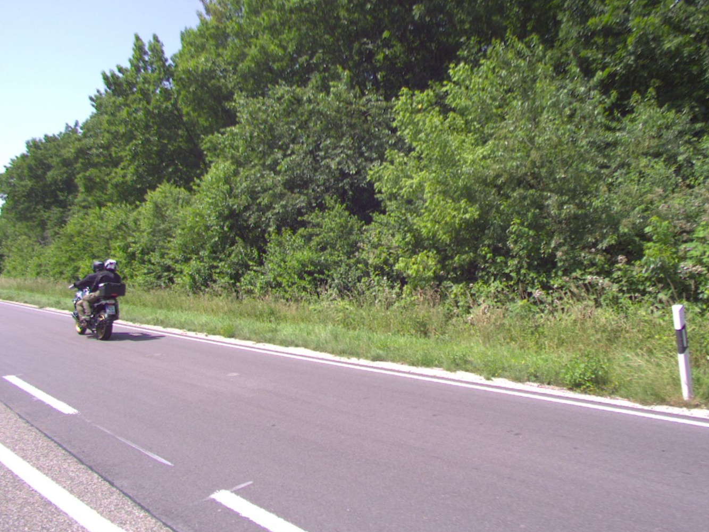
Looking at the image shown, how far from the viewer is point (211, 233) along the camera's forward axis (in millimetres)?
22042

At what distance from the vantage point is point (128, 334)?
34.0 feet

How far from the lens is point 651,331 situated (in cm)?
779

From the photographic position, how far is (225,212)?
19332 mm

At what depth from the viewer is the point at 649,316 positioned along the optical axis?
341 inches

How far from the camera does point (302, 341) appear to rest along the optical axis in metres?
10.4

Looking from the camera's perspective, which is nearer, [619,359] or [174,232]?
[619,359]

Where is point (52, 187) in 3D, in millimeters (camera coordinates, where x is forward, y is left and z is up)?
(75705, 42969, 10825)

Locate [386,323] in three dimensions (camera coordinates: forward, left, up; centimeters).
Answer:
(1106, -67, -117)

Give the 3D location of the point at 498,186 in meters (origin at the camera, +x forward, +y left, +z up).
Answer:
(13.25, -3.60, 1.93)

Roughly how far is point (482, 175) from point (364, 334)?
4694mm

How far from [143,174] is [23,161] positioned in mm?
41361

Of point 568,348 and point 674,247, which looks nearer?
point 568,348

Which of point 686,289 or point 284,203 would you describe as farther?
point 284,203

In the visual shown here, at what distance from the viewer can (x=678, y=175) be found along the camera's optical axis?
12.3 metres

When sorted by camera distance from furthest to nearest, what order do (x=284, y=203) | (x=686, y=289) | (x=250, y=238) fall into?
(x=250, y=238), (x=284, y=203), (x=686, y=289)

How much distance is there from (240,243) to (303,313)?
875 centimetres

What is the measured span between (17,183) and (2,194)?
253 cm

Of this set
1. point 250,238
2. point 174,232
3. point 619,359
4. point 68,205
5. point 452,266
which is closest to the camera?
point 619,359

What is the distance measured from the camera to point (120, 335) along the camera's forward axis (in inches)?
414

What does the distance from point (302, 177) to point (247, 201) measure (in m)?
2.31

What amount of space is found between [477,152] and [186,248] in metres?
14.1

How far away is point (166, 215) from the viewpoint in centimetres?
2563
